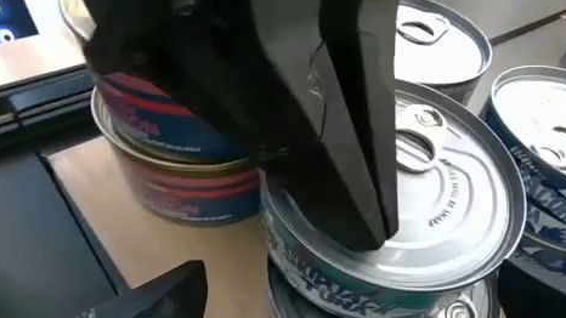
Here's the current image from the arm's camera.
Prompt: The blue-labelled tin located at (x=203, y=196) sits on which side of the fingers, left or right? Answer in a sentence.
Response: For alignment with the blue-labelled tin located at (x=203, y=196), the direction of travel is left.

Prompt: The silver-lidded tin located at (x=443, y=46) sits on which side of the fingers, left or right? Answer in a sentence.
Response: For alignment with the silver-lidded tin located at (x=443, y=46), the direction of travel is right.

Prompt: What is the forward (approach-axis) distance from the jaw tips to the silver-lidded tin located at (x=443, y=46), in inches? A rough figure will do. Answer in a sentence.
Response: In the pointing direction, the distance still to close between the jaws and the silver-lidded tin located at (x=443, y=46) is 4 inches.

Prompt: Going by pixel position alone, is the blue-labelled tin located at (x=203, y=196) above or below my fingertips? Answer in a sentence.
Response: In the photo, the blue-labelled tin located at (x=203, y=196) is above the fingertips.

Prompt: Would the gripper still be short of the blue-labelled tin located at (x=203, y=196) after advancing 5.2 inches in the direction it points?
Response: no

